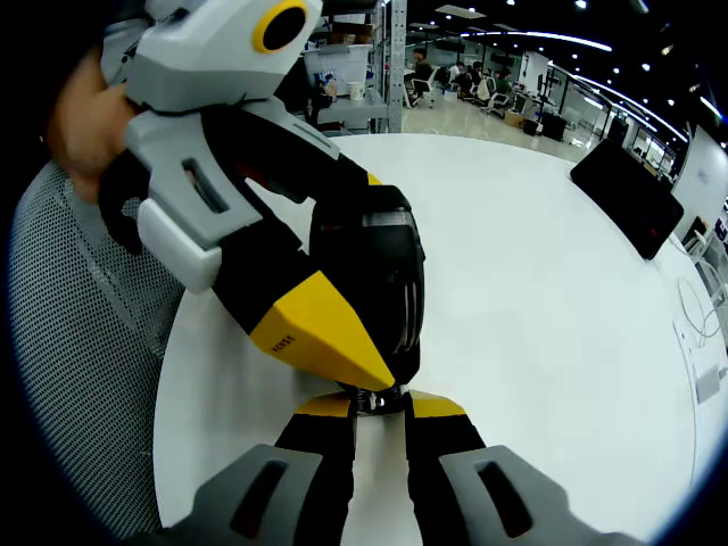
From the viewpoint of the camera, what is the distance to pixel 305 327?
6.2cm

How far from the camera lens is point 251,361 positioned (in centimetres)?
13.5

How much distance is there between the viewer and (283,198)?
246mm

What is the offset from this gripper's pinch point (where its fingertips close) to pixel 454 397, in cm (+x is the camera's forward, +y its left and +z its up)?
(-0.6, -4.2, -0.6)

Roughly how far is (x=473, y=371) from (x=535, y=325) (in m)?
0.063

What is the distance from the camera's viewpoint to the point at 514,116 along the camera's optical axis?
2.986 metres

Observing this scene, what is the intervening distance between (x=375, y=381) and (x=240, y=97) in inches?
5.32

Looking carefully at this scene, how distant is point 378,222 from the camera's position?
0.277ft

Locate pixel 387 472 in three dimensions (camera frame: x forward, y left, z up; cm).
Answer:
(9.5, -0.7, -10.0)

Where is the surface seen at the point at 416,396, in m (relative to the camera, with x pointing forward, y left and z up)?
(0.096, -0.019, -0.052)

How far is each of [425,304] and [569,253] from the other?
17.9 cm

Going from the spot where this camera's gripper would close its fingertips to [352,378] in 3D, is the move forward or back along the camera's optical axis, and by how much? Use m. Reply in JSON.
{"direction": "back", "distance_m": 0.049}

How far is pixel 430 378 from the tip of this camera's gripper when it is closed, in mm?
29

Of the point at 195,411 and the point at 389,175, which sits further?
the point at 389,175

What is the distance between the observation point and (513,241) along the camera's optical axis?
199 millimetres

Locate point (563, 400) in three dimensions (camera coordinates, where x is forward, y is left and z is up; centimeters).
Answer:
(10.7, -12.6, -8.1)

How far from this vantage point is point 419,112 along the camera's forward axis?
3.209m

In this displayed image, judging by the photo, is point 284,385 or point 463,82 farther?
point 463,82

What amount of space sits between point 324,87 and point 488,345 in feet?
3.355

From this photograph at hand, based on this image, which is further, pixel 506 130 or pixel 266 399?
pixel 506 130

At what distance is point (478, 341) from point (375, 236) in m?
0.104

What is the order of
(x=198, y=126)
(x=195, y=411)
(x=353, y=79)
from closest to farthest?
(x=198, y=126)
(x=195, y=411)
(x=353, y=79)

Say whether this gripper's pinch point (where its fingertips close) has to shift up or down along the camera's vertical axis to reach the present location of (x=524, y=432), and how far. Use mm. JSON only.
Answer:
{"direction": "down", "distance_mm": 29}

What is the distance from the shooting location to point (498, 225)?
0.213 meters

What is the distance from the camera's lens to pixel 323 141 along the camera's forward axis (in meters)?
0.122

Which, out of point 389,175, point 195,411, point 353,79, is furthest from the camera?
point 353,79

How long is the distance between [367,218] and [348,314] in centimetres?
3.5
